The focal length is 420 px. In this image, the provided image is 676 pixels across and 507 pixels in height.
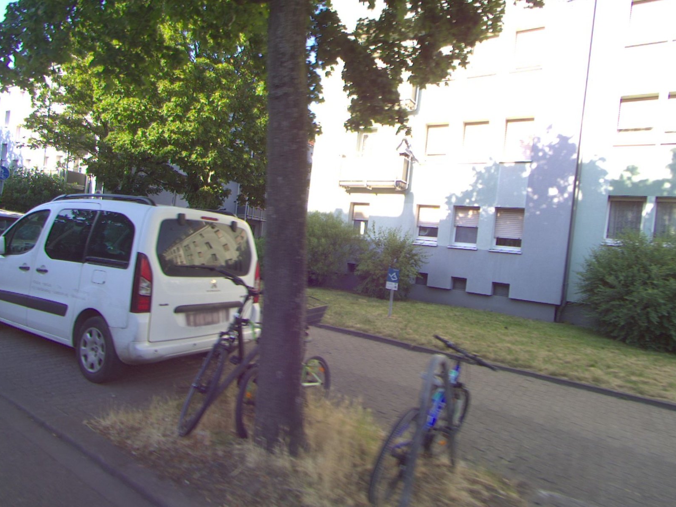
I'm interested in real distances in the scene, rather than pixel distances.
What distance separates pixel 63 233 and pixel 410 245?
976cm

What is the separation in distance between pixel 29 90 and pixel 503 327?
9.44 m

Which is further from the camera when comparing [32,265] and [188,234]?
[32,265]

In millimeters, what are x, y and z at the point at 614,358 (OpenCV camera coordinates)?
(4910, 1787, 7098)

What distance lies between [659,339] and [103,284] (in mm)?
9982

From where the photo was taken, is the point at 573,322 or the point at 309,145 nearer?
the point at 309,145

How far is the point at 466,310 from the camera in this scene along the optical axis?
12.3 meters

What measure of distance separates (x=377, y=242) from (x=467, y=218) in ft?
11.0

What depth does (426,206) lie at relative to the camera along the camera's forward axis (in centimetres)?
1462

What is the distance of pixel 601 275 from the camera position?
9493 millimetres

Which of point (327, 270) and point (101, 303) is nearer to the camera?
point (101, 303)

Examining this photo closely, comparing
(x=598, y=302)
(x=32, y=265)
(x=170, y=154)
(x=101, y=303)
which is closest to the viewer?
(x=101, y=303)

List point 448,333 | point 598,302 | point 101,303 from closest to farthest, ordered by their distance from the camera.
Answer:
point 101,303
point 448,333
point 598,302

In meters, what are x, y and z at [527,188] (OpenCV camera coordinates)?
(5.81, -1.92, 12.48)

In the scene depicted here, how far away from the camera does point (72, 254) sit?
4.41m

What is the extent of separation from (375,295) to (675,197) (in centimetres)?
862

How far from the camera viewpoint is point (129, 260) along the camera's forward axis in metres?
3.96

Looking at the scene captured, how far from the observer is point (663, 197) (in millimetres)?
10900

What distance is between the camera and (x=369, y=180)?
1498 centimetres

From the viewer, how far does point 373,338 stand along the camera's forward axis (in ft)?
24.6

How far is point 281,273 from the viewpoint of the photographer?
2.87m

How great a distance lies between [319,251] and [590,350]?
787cm

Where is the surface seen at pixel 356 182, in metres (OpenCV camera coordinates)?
(0.70, -2.49, 15.33)
